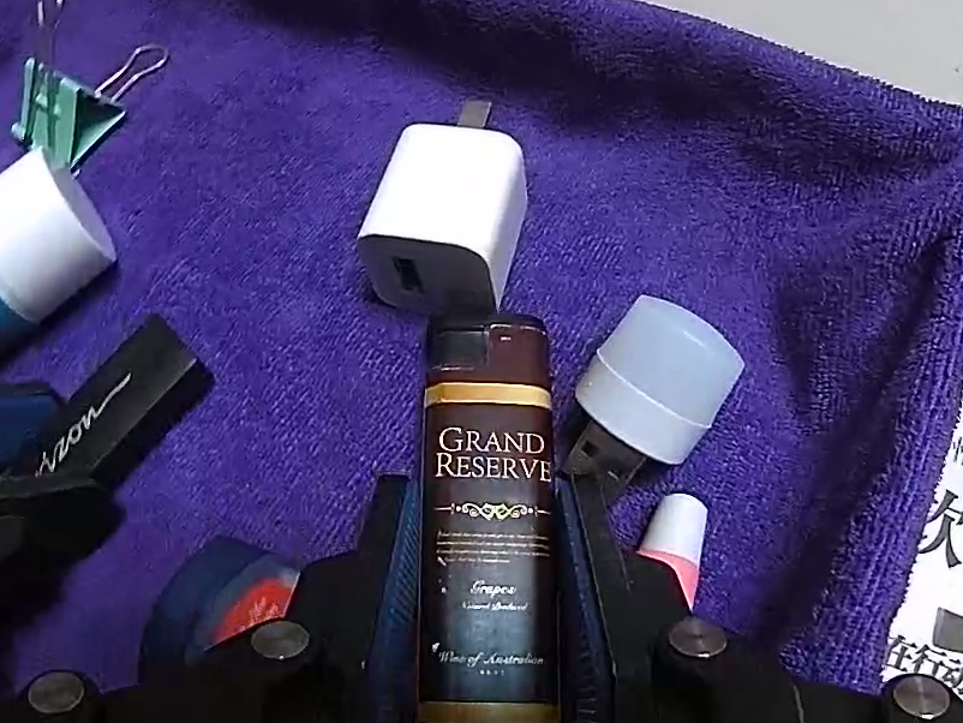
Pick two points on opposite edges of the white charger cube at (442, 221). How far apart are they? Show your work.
Real span ~ 3.7 cm
Edge pixels: (418, 311), (468, 125)
Span in pixels = sqrt((468 - 418)**2 + (311 - 125)**2) = 193 px
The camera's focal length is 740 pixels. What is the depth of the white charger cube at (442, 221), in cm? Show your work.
Depth = focal length * real span / span in pixels = 740 * 3.7 / 193 = 14.2 cm
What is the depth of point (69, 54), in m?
0.223
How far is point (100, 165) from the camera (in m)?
0.190
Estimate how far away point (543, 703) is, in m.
0.101
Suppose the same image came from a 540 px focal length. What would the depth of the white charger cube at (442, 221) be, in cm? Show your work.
Depth = focal length * real span / span in pixels = 540 * 3.7 / 193 = 10.4 cm
